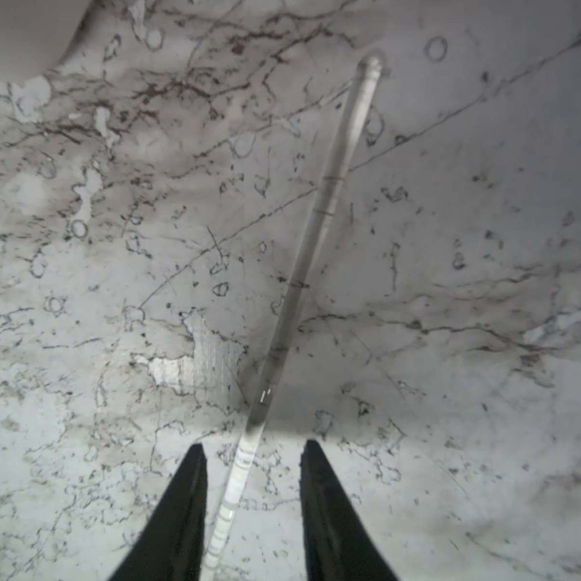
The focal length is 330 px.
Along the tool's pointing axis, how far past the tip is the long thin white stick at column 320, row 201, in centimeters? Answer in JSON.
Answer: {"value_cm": 3.3}
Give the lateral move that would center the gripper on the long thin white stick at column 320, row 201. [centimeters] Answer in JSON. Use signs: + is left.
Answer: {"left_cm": -2.2}
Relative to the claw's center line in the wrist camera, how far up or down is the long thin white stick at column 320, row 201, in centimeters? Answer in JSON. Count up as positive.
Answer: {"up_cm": 6.4}
